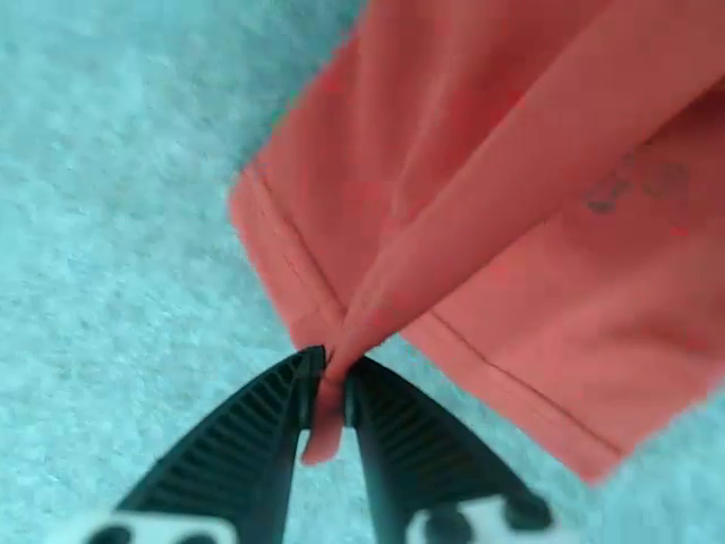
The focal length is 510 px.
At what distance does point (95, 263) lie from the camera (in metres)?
0.237

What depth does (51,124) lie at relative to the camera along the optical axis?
0.224 metres

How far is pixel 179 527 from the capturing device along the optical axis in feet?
0.238

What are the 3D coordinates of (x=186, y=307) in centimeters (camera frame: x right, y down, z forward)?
(-7.8, 1.5, 22.9)

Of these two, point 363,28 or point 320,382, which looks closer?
point 320,382

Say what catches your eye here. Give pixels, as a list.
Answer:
- red shirt [488, 194]

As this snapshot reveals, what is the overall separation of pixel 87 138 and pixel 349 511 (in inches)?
7.93

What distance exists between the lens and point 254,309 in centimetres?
21.8

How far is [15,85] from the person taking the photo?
0.224 m

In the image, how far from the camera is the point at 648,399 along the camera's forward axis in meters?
0.163

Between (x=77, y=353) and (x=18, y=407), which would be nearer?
(x=77, y=353)

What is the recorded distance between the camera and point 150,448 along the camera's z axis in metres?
0.261

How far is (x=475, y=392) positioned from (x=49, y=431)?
237 mm

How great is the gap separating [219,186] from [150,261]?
5.1cm

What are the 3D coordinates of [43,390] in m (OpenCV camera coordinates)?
(-0.169, 0.062, 0.273)

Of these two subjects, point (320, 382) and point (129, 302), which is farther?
point (129, 302)

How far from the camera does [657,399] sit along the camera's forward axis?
0.532ft

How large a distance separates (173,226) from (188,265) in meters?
0.018
